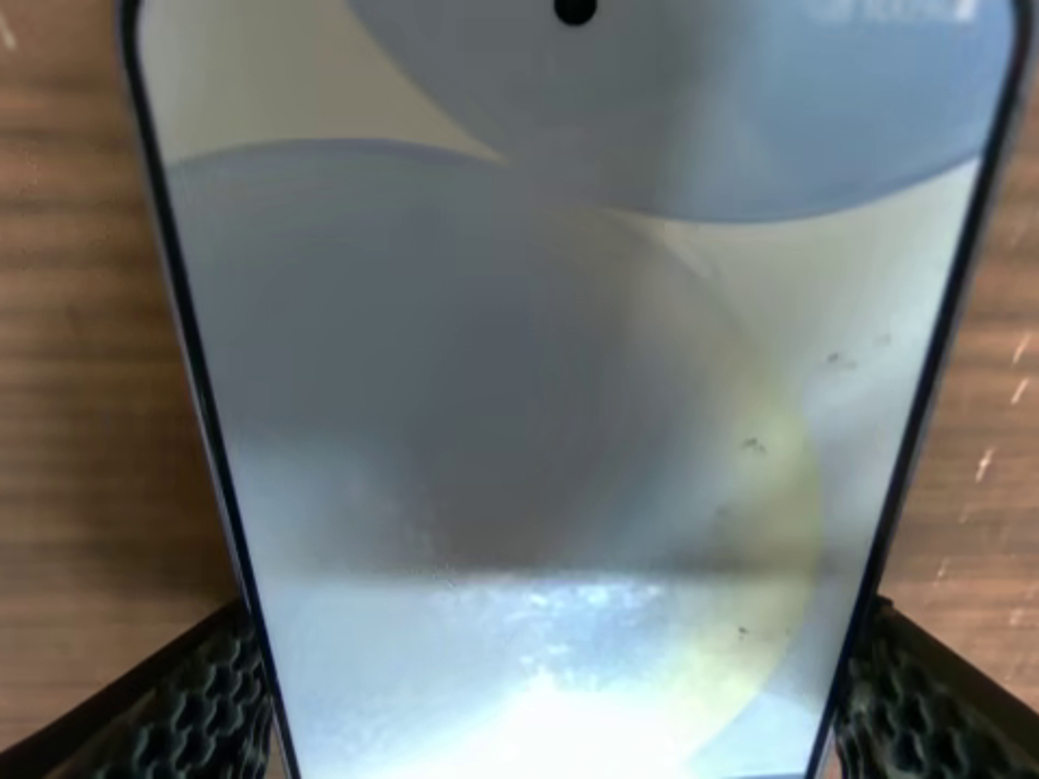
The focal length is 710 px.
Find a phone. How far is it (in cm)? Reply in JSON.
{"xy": [572, 230], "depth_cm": 6.1}
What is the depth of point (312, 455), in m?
0.073
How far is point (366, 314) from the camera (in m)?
0.065
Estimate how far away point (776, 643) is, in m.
0.085
